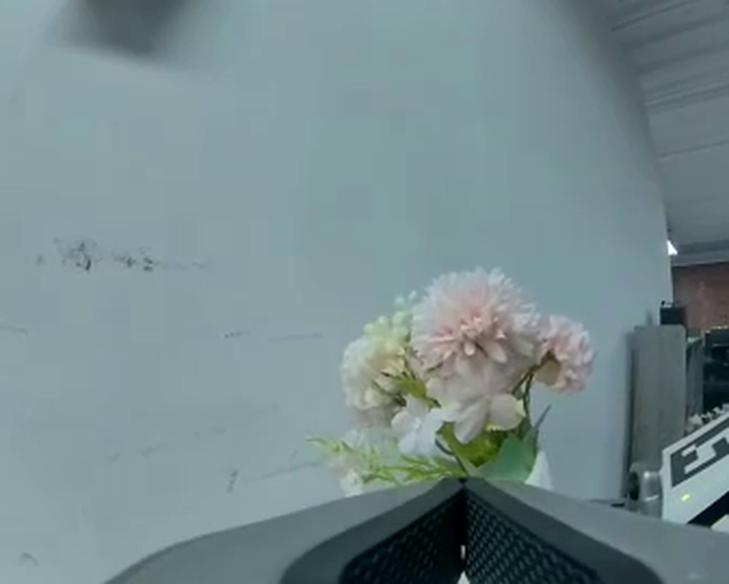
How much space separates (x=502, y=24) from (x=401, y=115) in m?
0.42

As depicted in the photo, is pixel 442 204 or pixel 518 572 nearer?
pixel 518 572

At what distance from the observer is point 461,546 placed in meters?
0.09

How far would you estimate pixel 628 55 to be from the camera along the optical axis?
114.4cm

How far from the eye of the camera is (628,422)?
0.62 metres

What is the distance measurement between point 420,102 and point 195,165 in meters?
0.25

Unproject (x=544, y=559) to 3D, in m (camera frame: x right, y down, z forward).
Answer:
(0.037, 0.062, 0.052)

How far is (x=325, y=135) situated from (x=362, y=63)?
0.336 feet

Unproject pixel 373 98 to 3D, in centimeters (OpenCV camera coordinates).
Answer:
(0.0, -19.7, 31.9)

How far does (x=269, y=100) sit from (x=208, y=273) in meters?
0.15

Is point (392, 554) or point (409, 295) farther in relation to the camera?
point (409, 295)

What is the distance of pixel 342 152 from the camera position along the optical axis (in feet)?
0.98

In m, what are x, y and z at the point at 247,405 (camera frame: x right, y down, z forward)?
(-0.087, 0.079, 0.235)

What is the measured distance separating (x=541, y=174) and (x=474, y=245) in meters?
0.25

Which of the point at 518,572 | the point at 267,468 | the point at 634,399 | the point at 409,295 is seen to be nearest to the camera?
the point at 518,572

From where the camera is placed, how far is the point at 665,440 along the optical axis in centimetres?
51.9

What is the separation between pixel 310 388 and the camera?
261 mm

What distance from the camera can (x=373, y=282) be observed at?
0.996 feet

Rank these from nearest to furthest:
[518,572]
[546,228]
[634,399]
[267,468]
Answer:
[518,572] < [267,468] < [546,228] < [634,399]

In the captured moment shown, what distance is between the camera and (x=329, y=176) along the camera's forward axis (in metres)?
0.29

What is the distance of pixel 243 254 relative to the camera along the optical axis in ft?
0.81

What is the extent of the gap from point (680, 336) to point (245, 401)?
853mm
